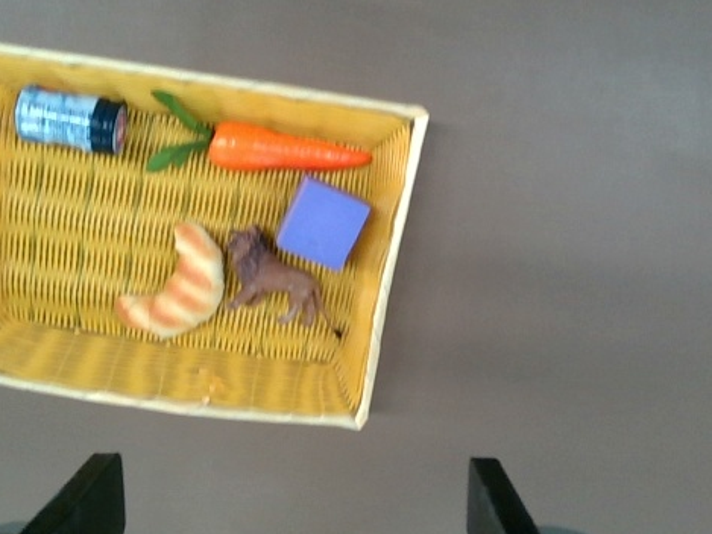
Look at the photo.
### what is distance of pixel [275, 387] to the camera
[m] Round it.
The camera is 0.56m from pixel [275, 387].

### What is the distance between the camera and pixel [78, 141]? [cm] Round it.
48cm or so.

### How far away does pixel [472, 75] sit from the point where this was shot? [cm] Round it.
Close to 54cm.

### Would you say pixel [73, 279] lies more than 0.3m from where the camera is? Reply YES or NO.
YES

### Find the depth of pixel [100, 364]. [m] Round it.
I'd say 0.54m.

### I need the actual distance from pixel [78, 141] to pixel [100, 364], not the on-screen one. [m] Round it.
Best guess: 0.20m.

